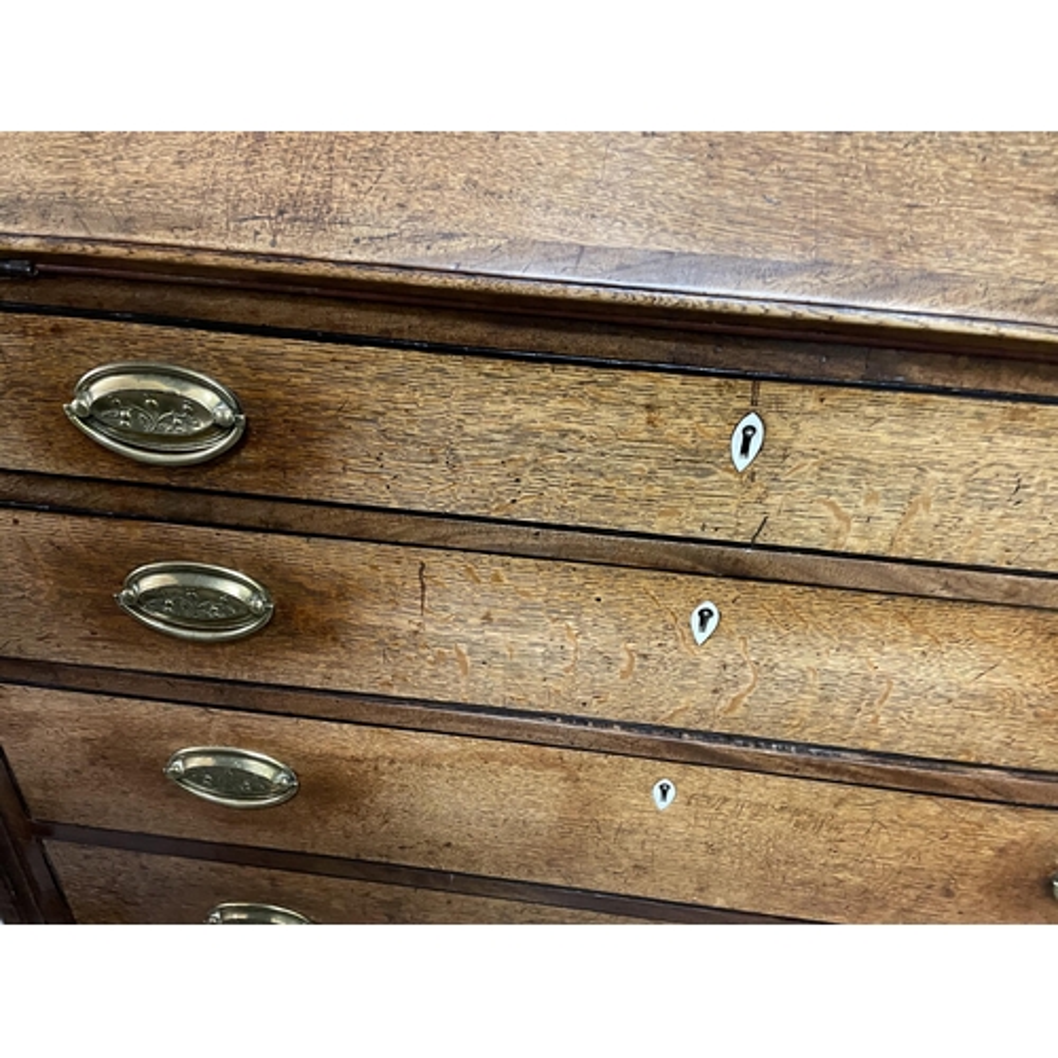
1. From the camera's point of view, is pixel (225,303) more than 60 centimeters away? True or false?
True
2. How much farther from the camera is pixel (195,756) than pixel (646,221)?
19.9 centimeters
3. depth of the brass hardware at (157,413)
96.6 centimeters
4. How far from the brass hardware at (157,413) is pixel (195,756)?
27.3 centimeters
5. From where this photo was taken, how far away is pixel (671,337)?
92.7 centimeters
